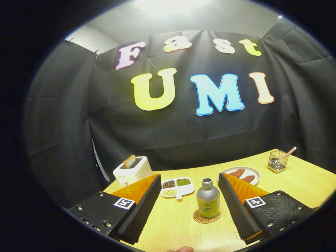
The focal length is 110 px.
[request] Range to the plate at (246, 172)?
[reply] 40.4 centimetres
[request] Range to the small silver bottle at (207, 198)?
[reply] 19.1 centimetres
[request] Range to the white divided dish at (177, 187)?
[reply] 45.7 centimetres
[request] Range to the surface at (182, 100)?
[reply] 68.4 centimetres
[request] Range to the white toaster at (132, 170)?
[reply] 42.1 centimetres
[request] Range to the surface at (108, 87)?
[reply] 76.4 centimetres
